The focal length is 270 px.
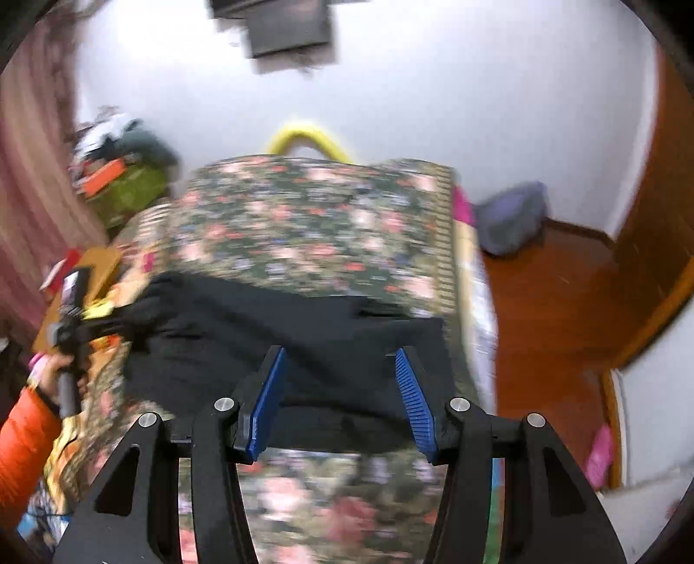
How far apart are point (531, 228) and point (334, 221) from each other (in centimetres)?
106.0

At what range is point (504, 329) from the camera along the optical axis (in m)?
0.93

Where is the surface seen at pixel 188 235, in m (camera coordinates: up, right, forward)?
(0.127, -0.368, 0.572)

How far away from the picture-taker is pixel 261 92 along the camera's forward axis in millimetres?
1054

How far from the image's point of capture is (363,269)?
521 mm

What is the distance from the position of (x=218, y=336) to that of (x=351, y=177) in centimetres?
47.7

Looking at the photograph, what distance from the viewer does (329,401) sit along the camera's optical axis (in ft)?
0.91

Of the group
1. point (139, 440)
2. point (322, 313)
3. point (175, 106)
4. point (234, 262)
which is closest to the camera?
point (139, 440)

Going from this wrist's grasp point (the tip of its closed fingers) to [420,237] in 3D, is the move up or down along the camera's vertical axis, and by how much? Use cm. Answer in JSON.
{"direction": "up", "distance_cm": 14.4}

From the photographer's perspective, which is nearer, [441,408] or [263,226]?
[441,408]

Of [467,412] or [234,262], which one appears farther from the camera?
[234,262]

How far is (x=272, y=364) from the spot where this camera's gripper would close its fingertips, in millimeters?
40

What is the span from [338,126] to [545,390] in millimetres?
1491

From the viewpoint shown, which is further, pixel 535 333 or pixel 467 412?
pixel 535 333

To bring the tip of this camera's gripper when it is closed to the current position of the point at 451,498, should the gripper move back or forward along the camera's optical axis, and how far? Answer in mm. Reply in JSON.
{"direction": "back", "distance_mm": 88}

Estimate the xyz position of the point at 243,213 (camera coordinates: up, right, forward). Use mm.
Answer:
(179, -229, 600)

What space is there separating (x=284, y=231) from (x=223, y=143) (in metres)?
1.16

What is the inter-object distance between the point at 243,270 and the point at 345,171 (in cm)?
35.6

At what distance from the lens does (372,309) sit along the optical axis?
389mm

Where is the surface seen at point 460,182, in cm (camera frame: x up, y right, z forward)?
(57.1, 66.7, 126.9)

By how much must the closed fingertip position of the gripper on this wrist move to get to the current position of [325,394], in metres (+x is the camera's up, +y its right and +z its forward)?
(-0.083, -0.015, 0.154)

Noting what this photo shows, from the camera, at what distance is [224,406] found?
0.07 metres

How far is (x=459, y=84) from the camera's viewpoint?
86.6 centimetres

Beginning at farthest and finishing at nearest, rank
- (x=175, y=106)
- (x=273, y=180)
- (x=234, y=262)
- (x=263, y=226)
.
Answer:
1. (x=175, y=106)
2. (x=273, y=180)
3. (x=263, y=226)
4. (x=234, y=262)

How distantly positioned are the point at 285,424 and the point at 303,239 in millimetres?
398

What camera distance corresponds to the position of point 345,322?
345 millimetres

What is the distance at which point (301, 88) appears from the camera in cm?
102.5
